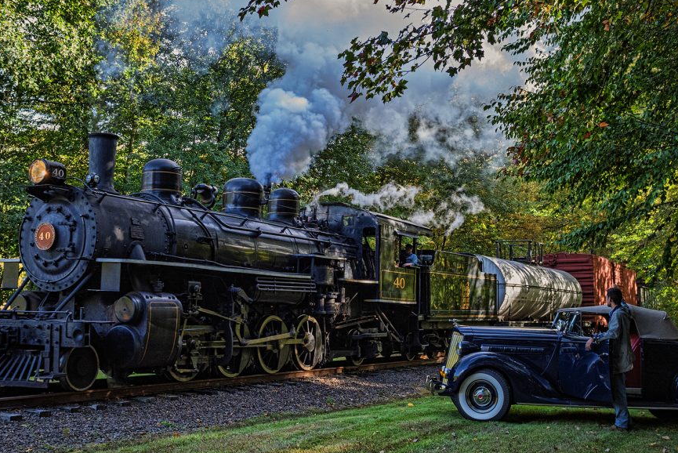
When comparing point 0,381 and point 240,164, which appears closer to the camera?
point 0,381

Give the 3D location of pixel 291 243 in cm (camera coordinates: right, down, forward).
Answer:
(-95, 34, 1420)

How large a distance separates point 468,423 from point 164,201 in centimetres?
675

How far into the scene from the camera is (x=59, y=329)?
990 cm

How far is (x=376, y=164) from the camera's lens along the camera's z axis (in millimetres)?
29002

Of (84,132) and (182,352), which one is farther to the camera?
(84,132)

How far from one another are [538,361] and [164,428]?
444 cm

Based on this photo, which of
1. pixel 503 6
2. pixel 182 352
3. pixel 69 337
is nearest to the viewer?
pixel 503 6

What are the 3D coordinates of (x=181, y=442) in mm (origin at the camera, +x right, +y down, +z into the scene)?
(-1607, 2204, 7302)

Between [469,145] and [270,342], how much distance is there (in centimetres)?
2041

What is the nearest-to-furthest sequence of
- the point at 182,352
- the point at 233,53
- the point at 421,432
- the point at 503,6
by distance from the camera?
the point at 503,6, the point at 421,432, the point at 182,352, the point at 233,53

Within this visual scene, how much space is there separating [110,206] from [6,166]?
11.1 meters

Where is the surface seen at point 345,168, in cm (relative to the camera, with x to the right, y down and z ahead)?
(25, -222, 2680)

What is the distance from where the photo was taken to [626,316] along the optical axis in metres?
7.70

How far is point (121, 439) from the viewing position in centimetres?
762

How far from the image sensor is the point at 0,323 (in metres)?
10.2

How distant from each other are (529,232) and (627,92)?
29360 mm

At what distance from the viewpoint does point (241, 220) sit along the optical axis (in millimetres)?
13235

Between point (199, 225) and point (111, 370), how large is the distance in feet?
9.17

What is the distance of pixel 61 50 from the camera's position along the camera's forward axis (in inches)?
749

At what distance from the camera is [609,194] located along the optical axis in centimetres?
886

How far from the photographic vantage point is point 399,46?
216 inches
